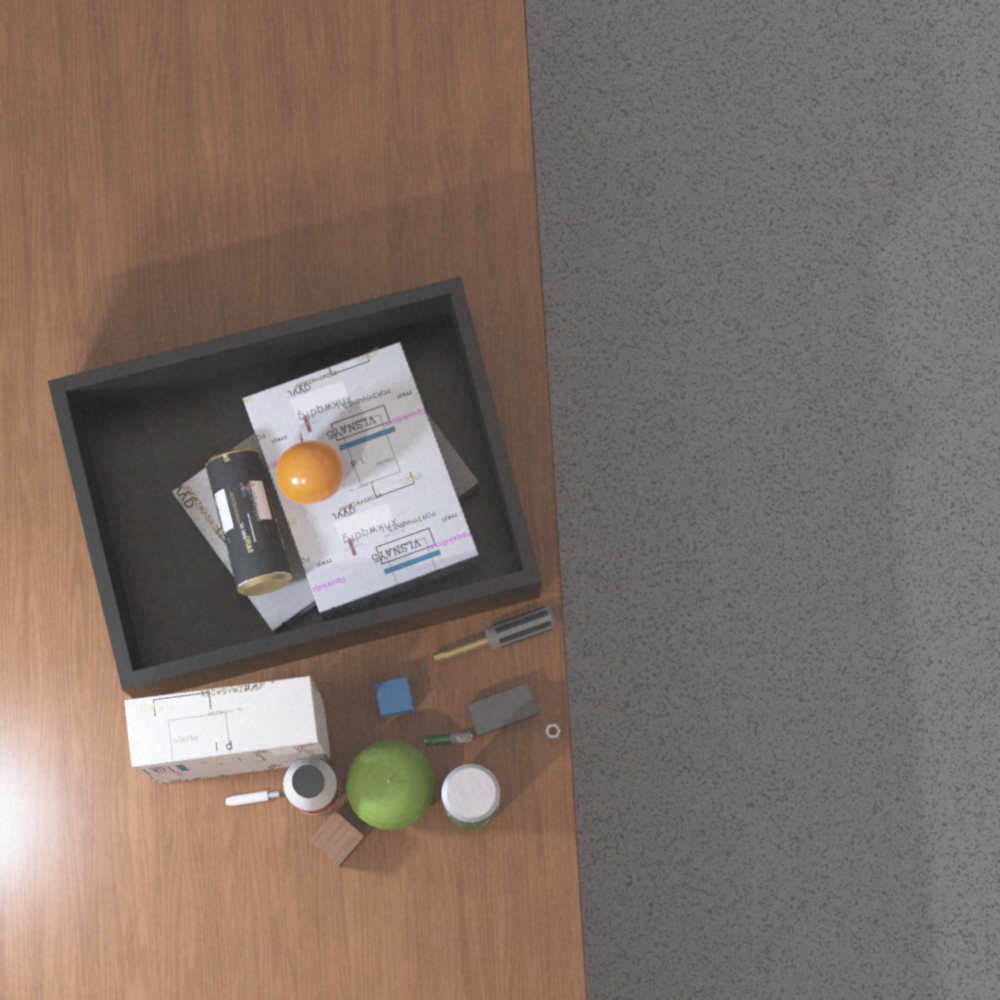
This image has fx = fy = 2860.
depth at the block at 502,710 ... 2.72 m
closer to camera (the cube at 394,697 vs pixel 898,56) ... the cube at 394,697
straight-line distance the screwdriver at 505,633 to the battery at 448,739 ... 0.11 m
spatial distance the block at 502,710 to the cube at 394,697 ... 0.10 m
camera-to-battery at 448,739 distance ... 2.73 m
